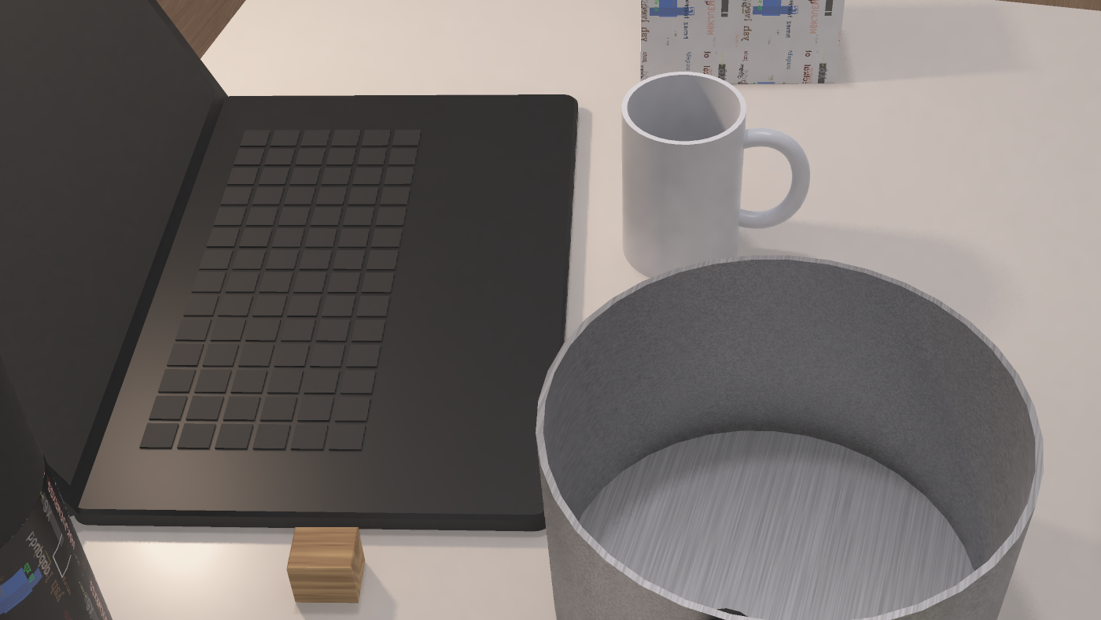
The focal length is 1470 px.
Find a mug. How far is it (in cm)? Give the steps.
Pixel: (693, 176)
Edges: (622, 174), (810, 173)
Size in pixels = √((810 - 622)² + (174 - 173)²) = 188 px
Real size ≈ 10.1 cm
Depth = focal length · real size / size in pixels = 1470 · 10.1 / 188 = 79.0 cm
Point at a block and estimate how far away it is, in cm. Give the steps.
Pixel: (325, 565)
Edges: (287, 564), (363, 564)
Size in pixels = 363 - 287 = 76 px
Real size ≈ 3.4 cm
Depth = focal length · real size / size in pixels = 1470 · 3.4 / 76 = 65.8 cm
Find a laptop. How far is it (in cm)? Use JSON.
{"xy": [274, 286], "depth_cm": 81.1}
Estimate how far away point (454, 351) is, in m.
0.77
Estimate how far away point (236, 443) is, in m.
0.73
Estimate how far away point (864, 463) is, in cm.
71.3
